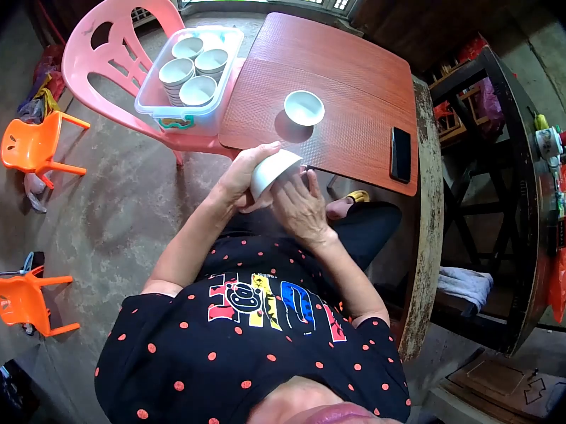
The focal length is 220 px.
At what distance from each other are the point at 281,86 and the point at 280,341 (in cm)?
57.4

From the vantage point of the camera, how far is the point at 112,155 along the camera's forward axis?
91.2 centimetres

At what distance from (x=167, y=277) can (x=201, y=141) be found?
42.8cm

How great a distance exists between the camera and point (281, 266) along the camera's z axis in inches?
16.37

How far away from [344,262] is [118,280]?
1127 mm

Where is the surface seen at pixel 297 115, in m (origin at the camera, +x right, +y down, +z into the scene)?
(0.034, -0.228, 0.478)

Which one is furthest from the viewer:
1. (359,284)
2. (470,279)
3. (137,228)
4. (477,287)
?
(137,228)

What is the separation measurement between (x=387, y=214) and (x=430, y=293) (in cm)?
36.2

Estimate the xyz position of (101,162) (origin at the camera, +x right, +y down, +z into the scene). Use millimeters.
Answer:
(-1040, -280, 902)

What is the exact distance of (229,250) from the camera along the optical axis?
1.385ft

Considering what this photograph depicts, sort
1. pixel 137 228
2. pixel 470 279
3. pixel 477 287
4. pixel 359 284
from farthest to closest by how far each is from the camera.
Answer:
pixel 137 228 → pixel 470 279 → pixel 477 287 → pixel 359 284

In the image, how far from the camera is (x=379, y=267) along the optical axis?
1101mm

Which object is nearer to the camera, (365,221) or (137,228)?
(365,221)

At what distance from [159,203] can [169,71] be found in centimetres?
69.4

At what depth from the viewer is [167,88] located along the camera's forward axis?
47.0cm

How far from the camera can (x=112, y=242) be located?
0.882m

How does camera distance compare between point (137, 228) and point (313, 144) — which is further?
point (137, 228)

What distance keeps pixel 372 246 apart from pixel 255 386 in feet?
1.637

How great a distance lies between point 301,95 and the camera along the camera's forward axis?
47.8 centimetres

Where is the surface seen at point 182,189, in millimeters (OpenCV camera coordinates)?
(-491, -110, 981)

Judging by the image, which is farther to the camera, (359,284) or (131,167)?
(131,167)

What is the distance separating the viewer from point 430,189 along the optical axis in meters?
0.619

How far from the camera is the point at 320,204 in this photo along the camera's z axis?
1.249 ft
